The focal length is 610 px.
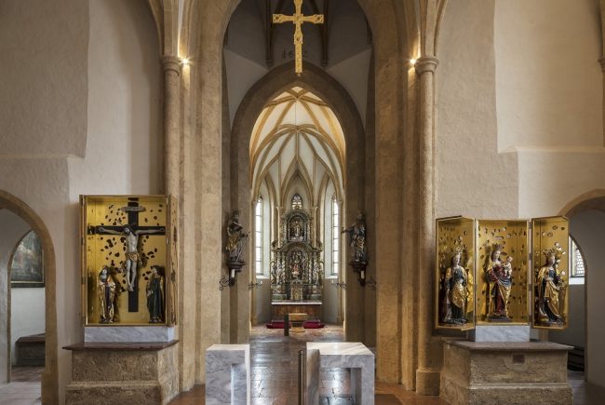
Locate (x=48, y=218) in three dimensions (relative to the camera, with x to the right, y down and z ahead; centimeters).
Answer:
(-420, 26, 1009)

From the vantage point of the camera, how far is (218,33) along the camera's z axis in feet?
38.2

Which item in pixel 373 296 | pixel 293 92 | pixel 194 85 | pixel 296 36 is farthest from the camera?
pixel 293 92

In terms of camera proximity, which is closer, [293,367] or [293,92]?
[293,367]

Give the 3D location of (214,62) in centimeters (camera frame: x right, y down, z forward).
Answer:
(-168, -267, 1165)

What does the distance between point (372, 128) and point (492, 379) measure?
9.56m

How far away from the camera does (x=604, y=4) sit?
1059 centimetres

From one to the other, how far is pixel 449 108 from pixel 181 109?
15.6ft

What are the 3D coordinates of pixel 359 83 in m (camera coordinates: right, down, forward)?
(1.68, -3.49, 17.84)

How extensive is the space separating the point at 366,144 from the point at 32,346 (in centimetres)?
1020

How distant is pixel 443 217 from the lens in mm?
10469

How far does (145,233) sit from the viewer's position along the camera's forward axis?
10.0 meters

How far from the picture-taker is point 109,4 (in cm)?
1077

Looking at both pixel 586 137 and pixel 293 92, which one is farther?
pixel 293 92

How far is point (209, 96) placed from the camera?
11.6 m

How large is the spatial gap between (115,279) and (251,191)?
642 inches

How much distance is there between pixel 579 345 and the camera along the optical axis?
45.4ft

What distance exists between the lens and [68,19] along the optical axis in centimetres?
1063

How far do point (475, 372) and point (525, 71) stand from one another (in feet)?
17.4

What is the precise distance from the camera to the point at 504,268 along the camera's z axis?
991 cm

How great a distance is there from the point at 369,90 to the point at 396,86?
20.1 ft

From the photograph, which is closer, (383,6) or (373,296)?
(383,6)

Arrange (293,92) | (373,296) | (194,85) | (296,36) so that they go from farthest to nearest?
1. (293,92)
2. (373,296)
3. (194,85)
4. (296,36)
